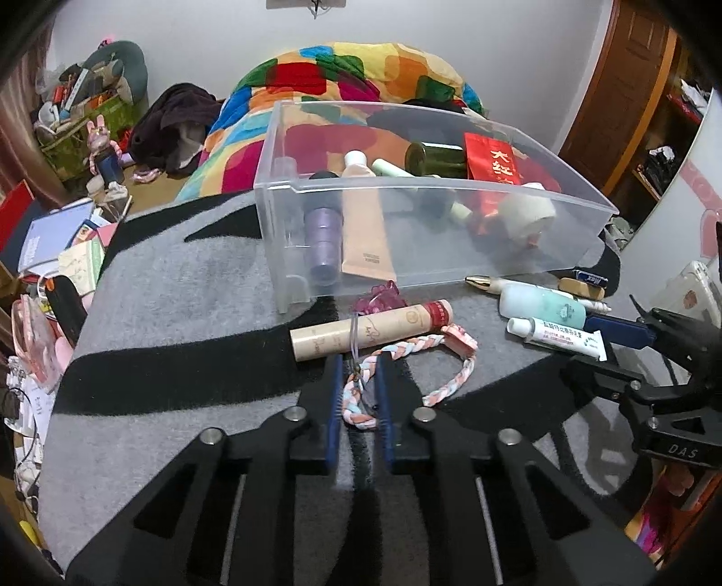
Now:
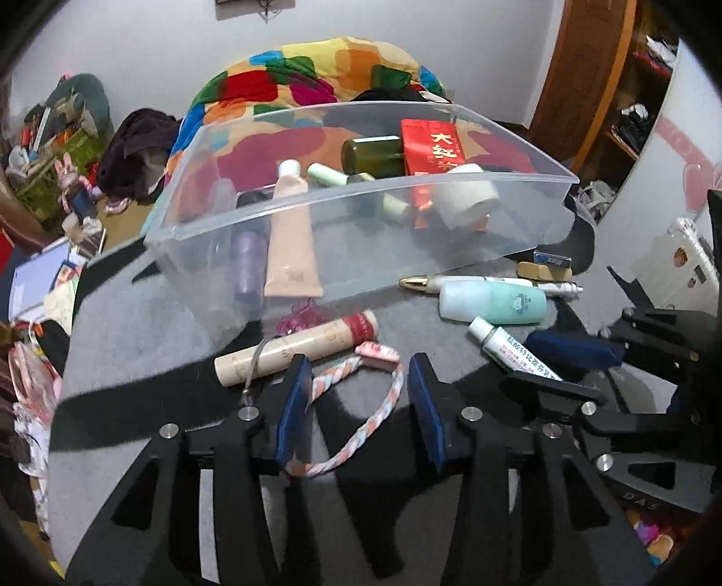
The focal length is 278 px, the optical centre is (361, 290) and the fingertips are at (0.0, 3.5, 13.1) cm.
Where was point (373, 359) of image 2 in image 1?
[456, 342]
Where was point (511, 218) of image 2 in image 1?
[555, 239]
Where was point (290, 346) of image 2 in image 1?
[374, 324]
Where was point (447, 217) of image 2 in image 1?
[512, 226]
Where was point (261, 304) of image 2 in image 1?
[336, 280]
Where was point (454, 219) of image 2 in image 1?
[518, 230]
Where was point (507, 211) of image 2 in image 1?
[553, 231]
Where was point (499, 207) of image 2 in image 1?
[549, 226]
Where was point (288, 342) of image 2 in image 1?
[372, 320]
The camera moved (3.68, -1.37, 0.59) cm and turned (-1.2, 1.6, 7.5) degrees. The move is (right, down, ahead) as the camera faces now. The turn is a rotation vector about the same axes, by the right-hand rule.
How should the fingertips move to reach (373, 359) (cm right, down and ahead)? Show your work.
Match in image 1: (456, 342)
Lens distortion: small
Corrected for the turn = (456, 342) rotated by (1.2, -1.6, -7.5) degrees = (453, 323)
Shift in x = 453 − 373 = 80 px
Pixels from centre = 453 − 361 = 92 px
Depth = (focal length × move right − pixels from centre × move ahead) / shift = (278 × 3.68 − 92 × 0.59) / 80 = (1023.04 − 54.28) / 80 = 968.76 / 80 = 12.1 cm
Right of the camera = (x − centre x) × depth / focal length = (373 − 361) × 12.1 / 278 = 0.5 cm
Down from the camera = (y − centre y) × depth / focal length = (359 − 290) × 12.1 / 278 = 3.0 cm
Offset = (right, down, depth) − fingertips = (0.5, 3.0, 12.1) − (0.0, 3.5, 13.1) = (0.5, -0.5, -1.0) cm
Between the fingers? yes
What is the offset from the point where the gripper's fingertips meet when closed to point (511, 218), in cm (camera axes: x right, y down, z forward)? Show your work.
Match in image 1: (555, 239)
Lens distortion: too large to triangulate
Depth by eye ≈ 15.5 cm
Right of the camera ≈ 9.6 cm
Down from the camera ≈ -4.6 cm
Offset = (right, down, depth) − fingertips = (9.6, -4.6, 15.5) − (0.0, 3.5, 13.1) = (9.6, -8.1, 2.4) cm
Between the fingers? no
